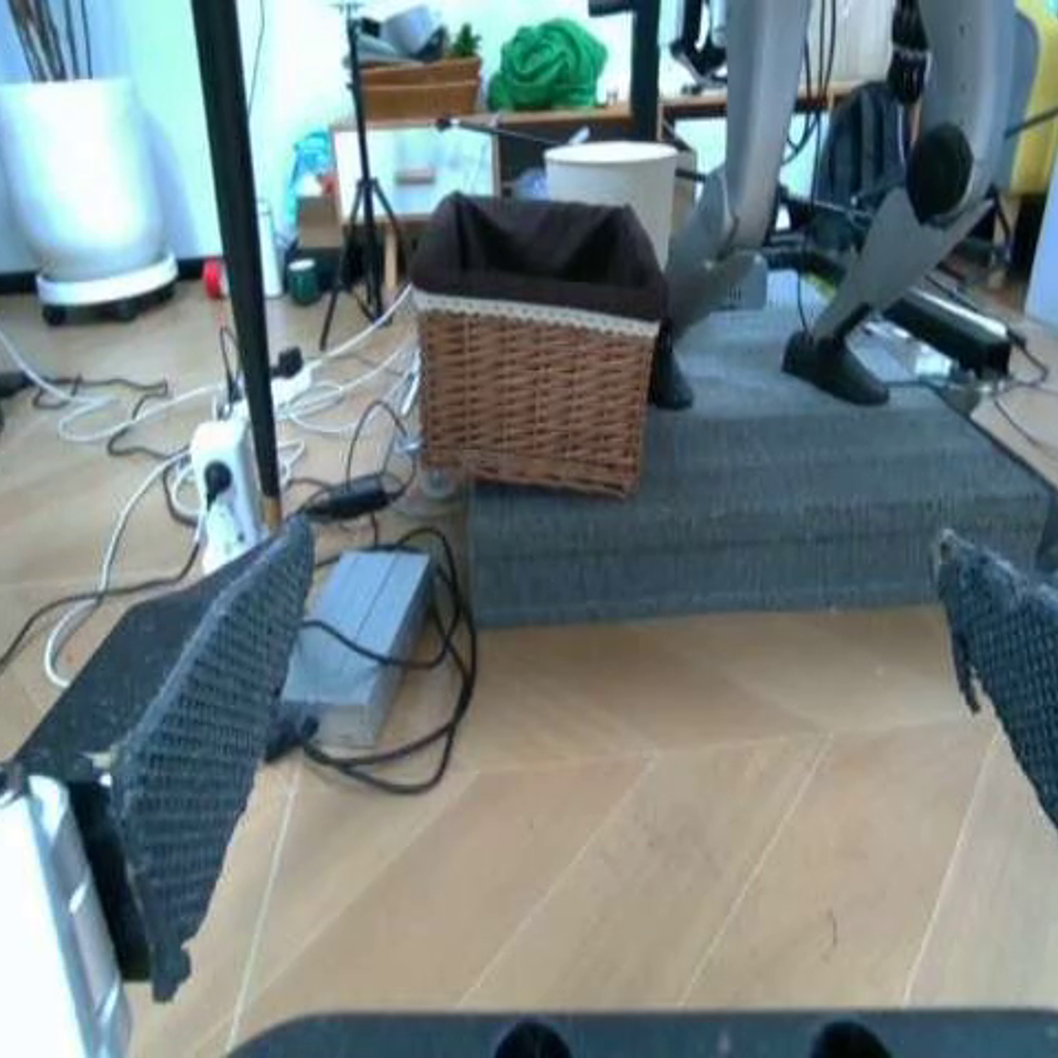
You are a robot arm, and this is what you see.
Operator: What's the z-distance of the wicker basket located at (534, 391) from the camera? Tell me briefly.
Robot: About 0.893 m from the camera.
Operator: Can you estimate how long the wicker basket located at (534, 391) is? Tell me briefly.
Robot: About 0.283 m.
